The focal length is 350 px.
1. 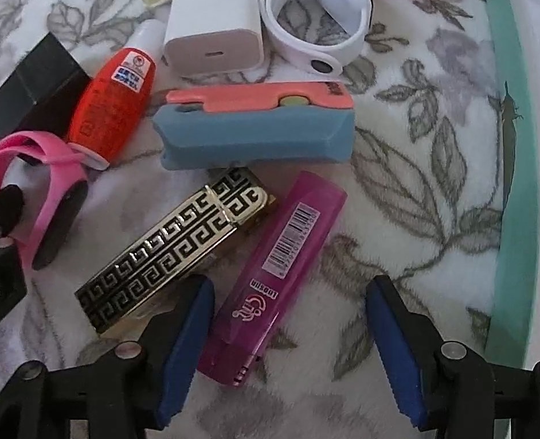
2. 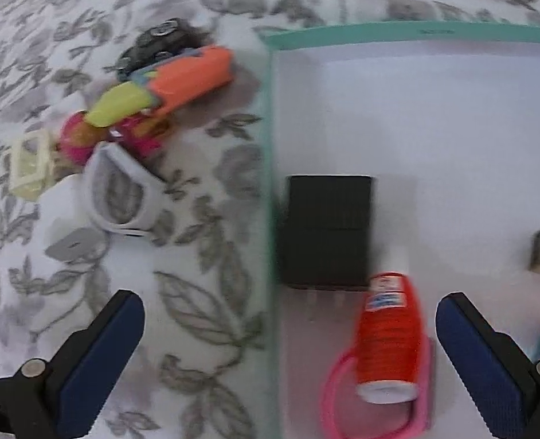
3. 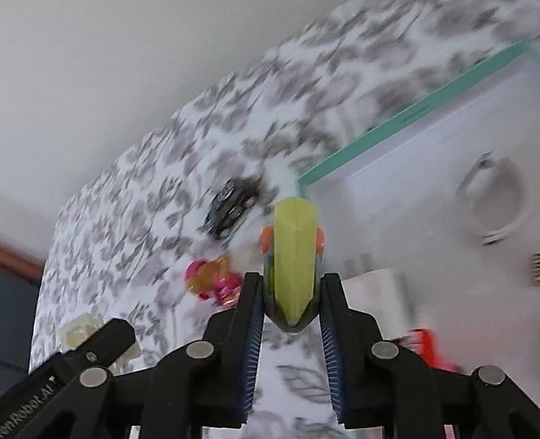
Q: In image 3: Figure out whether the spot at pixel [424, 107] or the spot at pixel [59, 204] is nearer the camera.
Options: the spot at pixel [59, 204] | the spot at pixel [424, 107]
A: the spot at pixel [424, 107]
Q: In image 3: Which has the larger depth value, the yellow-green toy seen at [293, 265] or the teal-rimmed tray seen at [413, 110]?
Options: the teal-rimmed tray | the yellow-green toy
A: the teal-rimmed tray
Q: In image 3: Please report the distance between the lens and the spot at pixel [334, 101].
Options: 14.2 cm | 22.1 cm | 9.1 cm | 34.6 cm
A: 34.6 cm
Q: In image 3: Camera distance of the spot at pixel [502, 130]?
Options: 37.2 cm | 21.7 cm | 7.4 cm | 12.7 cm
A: 21.7 cm
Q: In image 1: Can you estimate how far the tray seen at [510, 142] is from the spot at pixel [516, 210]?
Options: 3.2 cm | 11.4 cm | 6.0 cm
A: 3.2 cm
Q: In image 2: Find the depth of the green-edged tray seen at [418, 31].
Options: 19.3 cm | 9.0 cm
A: 19.3 cm
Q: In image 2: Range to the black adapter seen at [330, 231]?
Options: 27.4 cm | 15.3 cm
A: 15.3 cm
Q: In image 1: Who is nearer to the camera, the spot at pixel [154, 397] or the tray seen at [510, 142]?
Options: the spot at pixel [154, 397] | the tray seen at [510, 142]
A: the spot at pixel [154, 397]
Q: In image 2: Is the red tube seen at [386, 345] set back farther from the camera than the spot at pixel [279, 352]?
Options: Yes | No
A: No
